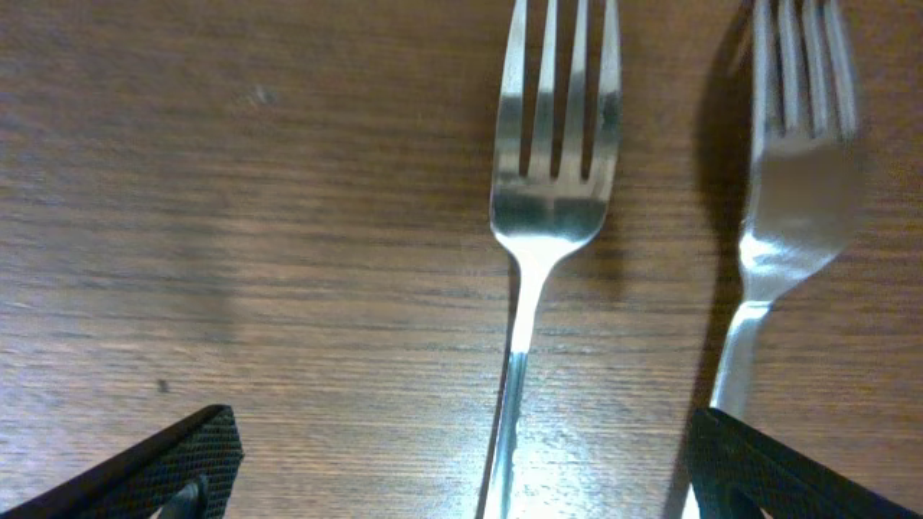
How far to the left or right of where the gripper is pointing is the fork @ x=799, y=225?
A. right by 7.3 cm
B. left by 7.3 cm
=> A
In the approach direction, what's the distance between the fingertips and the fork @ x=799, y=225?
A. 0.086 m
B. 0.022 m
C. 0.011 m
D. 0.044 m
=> B
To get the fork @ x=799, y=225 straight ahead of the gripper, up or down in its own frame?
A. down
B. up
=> B
